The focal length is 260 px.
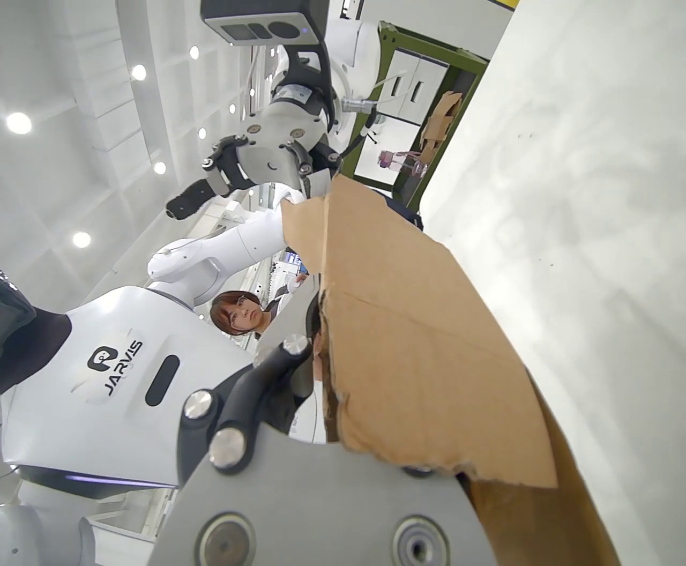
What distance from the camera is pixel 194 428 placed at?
0.064m

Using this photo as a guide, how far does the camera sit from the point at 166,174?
5303 mm

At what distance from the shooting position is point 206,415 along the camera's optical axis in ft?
0.220

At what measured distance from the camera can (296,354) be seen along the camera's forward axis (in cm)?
7.8

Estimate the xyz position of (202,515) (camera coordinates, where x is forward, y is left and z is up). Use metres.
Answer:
(0.047, 0.027, -0.050)

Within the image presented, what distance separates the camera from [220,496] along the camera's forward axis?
50 mm

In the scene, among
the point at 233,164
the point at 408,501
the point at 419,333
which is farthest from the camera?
the point at 233,164

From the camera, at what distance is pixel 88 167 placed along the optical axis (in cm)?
388.4

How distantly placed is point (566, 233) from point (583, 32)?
225 mm

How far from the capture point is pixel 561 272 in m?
0.229

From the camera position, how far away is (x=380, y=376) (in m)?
0.062

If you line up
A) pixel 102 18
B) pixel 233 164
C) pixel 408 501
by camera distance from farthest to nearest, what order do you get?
pixel 102 18 > pixel 233 164 > pixel 408 501

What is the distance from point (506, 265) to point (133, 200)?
6148 mm

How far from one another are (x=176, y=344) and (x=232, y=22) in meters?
0.387

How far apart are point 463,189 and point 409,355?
17.59 inches

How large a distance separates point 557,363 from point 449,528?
251 millimetres

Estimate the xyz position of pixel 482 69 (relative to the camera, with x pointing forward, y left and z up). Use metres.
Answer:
(0.614, -0.386, 0.522)

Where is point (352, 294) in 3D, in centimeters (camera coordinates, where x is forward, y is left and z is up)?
(7.7, -0.5, -0.7)

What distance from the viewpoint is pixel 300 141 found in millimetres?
192

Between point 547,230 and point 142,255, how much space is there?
611.7 cm

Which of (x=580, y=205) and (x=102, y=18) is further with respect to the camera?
(x=102, y=18)

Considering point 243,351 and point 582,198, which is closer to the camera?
point 582,198

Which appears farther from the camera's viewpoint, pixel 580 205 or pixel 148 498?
pixel 148 498
